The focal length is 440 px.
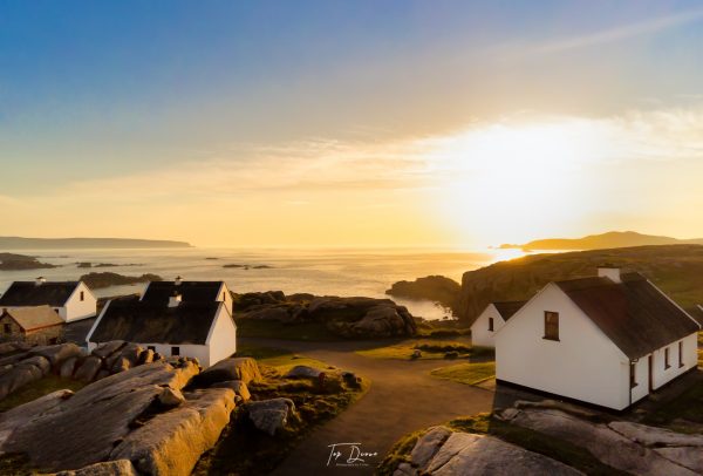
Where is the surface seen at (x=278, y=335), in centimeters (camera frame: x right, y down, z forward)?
(-1007, 1345, 6050)

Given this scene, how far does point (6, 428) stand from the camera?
23.4 m

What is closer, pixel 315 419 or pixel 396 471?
pixel 396 471

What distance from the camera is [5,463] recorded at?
19359mm

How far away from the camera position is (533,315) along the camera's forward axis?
29438 millimetres

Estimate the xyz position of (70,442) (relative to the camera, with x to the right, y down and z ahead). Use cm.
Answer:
(-1280, 932, 2006)

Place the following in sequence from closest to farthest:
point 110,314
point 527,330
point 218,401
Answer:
point 218,401, point 527,330, point 110,314

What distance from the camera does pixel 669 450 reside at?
18.1m

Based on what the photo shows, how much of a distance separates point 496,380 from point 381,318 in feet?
102

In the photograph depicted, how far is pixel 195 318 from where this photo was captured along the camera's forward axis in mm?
42625

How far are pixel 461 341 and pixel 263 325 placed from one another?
2826 centimetres

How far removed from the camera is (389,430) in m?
24.3

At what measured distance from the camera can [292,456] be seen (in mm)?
21250

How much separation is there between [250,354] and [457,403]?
1056 inches

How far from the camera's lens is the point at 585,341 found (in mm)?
26766

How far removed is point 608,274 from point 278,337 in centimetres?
4110

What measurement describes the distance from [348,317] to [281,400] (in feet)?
136

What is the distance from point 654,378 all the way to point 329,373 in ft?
73.3

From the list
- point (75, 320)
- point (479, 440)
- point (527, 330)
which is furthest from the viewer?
point (75, 320)

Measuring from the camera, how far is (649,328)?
29.6m

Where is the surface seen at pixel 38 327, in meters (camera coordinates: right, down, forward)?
(-37.71, 10.78, 52.94)

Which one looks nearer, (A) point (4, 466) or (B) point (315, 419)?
(A) point (4, 466)

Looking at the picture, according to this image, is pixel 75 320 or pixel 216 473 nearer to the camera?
pixel 216 473
